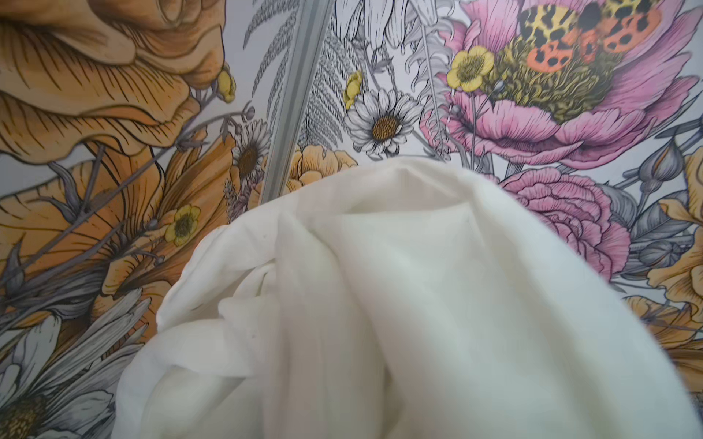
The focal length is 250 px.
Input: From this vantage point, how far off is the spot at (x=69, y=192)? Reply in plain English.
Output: About 194mm.
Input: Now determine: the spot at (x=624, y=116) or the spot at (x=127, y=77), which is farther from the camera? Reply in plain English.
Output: I'd go with the spot at (x=624, y=116).
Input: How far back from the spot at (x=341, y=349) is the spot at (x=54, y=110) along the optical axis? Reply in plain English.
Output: Something like 81mm.
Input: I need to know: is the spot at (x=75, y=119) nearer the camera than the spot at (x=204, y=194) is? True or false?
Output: True
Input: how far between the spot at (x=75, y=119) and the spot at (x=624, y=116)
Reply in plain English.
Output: ~624mm
